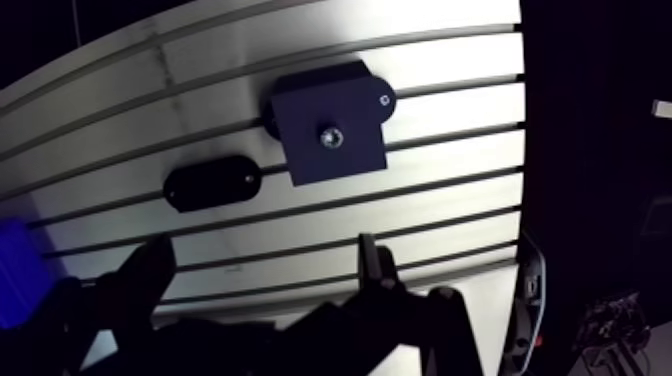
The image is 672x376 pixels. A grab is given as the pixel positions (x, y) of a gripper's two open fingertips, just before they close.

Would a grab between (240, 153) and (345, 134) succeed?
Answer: No

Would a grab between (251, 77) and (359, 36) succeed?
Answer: No

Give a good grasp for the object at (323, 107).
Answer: [[274, 133], [386, 111]]

